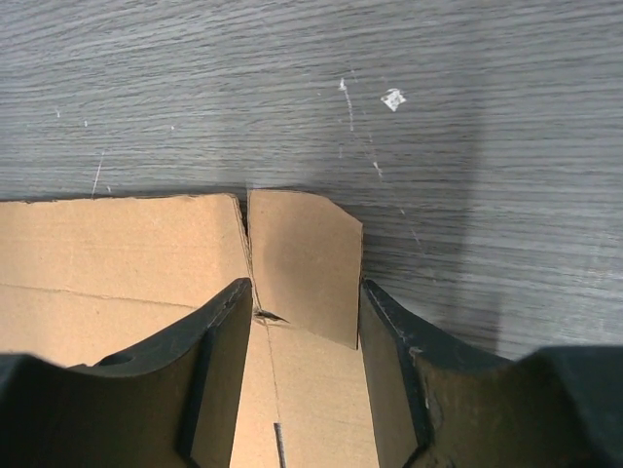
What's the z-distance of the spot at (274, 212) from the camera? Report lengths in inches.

~6.3 inches

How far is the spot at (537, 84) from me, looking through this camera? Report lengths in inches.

~4.5 inches

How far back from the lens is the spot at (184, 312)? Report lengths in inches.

~7.9 inches

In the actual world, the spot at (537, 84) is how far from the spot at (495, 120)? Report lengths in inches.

~0.6 inches

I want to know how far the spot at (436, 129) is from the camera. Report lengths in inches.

~5.1 inches

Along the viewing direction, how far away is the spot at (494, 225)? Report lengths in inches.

~5.1 inches

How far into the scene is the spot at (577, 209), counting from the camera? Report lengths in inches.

~4.7 inches

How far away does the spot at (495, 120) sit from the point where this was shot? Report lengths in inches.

~4.8 inches

